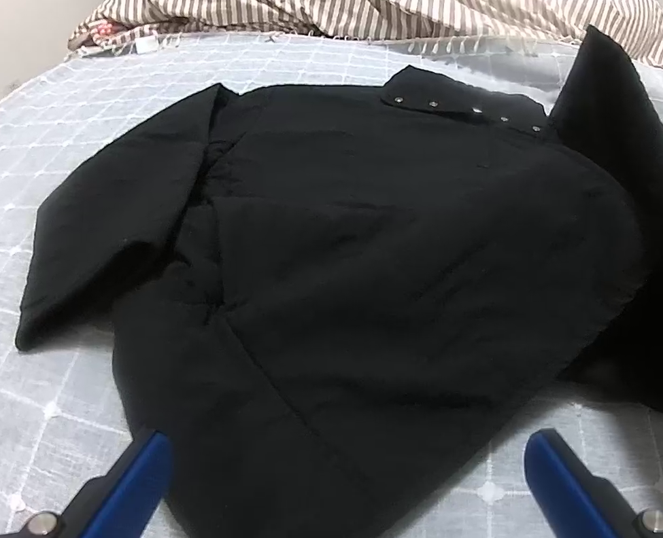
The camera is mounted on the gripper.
> Depth of the surface at 61,343 from the viewer? Reply in plain English.
0.251 m from the camera.
> Tell me the distance between the large black jacket @ 384,297 and the surface at 126,493. Reply in plain English.
Best guess: 0.185 m.
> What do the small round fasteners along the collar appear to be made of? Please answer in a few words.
Shiny metal
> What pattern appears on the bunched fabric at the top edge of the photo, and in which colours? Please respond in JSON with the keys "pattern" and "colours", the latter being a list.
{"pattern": "stripes", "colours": ["brown", "white"]}
> I want to know how far the large black jacket @ 384,297 is from the camera. Reply in plain English.
Around 0.241 m.
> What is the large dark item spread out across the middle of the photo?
It is a black garment with sleeves and a collar, apparently a jacket.
